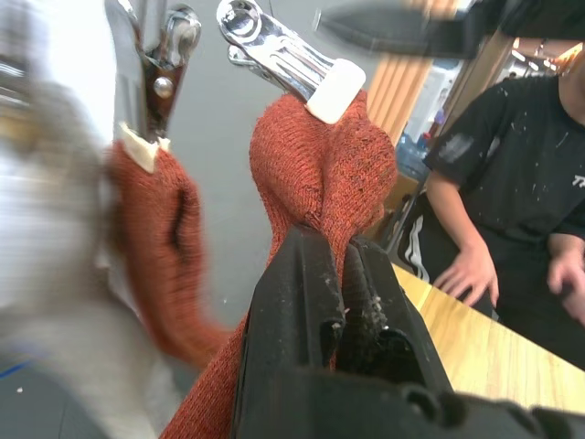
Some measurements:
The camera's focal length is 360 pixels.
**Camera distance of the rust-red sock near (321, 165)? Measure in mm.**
101

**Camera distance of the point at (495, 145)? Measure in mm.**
880

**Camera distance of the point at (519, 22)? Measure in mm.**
145

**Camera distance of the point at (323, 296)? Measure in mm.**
64

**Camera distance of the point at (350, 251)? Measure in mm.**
82

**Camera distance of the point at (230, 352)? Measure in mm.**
79

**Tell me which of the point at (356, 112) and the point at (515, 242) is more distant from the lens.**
point at (515, 242)

